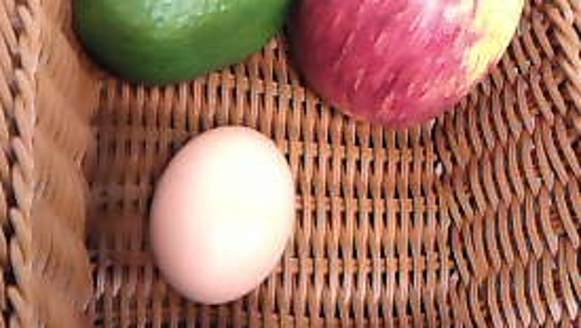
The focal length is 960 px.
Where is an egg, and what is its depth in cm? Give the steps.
Location: (222, 212)
Opposite edges: (216, 302), (227, 127)
Size in the image = sqrt((227 - 216)**2 + (302 - 127)**2) = 175 px
Actual size ~ 5.5 cm
Depth = focal length * actual size / size in the image = 960 * 5.5 / 175 = 30.2 cm
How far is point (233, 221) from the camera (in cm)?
28.3
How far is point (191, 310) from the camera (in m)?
0.308
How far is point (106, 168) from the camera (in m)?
0.322
